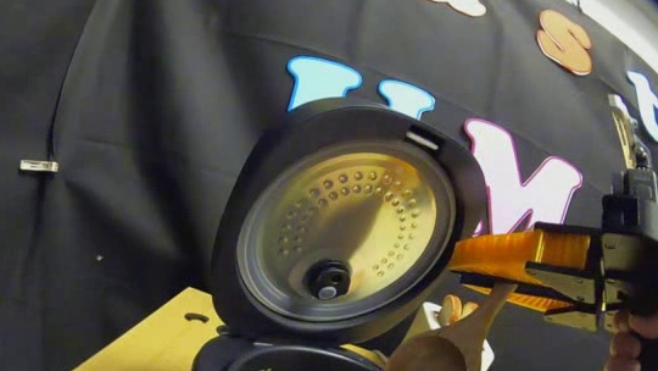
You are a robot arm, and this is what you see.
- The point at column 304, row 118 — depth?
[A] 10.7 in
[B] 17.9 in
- [A] 10.7 in
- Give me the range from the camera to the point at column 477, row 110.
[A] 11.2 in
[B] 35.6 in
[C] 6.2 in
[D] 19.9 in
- [B] 35.6 in
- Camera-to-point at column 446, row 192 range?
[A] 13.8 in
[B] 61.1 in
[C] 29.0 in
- [A] 13.8 in
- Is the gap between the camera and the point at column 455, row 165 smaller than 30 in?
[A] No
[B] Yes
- [B] Yes
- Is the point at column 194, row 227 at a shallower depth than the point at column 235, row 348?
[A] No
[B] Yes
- [A] No
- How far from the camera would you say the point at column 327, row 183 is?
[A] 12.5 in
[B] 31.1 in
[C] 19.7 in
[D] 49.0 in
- [A] 12.5 in
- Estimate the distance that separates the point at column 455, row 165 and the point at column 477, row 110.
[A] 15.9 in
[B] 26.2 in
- [B] 26.2 in
